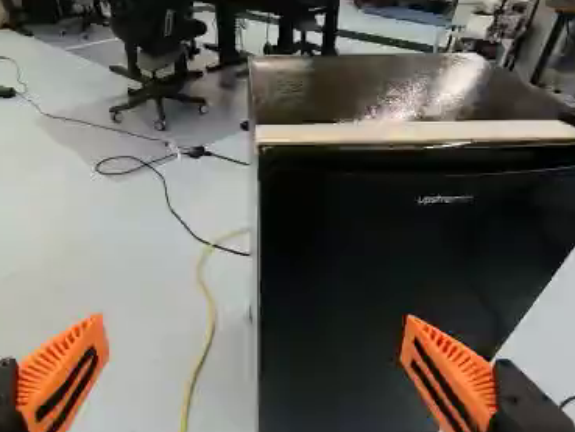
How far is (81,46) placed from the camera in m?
3.964

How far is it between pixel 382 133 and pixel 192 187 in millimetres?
1426

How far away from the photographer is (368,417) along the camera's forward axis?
81.9 centimetres

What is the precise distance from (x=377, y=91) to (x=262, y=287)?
34.5cm

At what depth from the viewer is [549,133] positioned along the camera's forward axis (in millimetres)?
494

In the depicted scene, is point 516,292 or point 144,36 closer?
point 516,292

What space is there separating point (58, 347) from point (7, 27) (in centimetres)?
636.3

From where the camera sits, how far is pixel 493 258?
0.550m

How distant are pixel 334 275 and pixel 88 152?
1968mm

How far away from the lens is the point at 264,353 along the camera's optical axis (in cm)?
64.2

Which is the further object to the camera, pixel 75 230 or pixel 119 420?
pixel 75 230

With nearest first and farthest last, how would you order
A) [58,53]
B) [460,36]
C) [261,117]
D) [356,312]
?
[261,117] < [356,312] < [460,36] < [58,53]

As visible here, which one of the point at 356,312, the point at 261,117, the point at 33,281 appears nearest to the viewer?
the point at 261,117

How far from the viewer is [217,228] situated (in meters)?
1.541

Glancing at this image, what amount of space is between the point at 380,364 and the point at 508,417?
2.053 feet

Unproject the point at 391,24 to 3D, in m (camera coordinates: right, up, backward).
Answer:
(1.366, 2.529, -5.300)

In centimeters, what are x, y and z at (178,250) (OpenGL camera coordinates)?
(-42.8, -13.7, -141.7)

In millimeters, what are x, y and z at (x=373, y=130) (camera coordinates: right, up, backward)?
(104, 104, -481)

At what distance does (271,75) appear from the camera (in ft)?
2.132

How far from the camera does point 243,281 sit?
1306mm

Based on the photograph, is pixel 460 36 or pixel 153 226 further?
pixel 460 36

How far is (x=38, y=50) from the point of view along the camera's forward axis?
3.794 metres
